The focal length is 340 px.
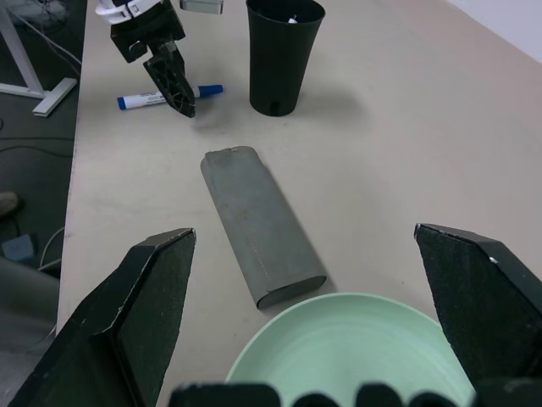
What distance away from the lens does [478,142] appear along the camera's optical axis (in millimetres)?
388

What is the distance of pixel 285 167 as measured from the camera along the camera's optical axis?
326mm

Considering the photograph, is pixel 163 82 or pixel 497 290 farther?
pixel 163 82

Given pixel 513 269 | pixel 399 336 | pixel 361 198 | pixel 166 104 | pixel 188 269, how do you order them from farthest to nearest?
pixel 166 104 > pixel 361 198 > pixel 399 336 > pixel 188 269 > pixel 513 269

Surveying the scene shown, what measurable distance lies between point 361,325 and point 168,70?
279 millimetres

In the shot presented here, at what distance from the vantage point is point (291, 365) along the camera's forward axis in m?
0.206

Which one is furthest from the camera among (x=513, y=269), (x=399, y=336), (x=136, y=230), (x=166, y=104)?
(x=166, y=104)

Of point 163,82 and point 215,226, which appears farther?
point 163,82

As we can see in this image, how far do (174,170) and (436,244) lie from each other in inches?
10.16

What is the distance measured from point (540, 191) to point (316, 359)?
0.315 m

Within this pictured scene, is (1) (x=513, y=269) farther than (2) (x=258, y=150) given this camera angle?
No

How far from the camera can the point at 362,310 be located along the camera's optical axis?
23.1 cm

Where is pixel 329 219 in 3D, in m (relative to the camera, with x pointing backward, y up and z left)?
(-0.289, -0.014, -0.055)

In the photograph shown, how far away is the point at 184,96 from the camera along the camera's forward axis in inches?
13.16

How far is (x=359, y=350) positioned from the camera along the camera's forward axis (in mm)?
217

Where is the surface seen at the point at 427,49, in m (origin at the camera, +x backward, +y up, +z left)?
(-0.527, 0.244, -0.256)

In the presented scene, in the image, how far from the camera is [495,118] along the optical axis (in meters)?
0.425

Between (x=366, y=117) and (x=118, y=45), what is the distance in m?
0.271

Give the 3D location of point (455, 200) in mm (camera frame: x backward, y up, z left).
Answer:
(-325, 2, -185)

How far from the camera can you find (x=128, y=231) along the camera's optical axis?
0.865ft

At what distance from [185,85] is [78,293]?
0.212 meters

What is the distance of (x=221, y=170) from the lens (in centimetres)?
28.2

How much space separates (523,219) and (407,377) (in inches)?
8.55
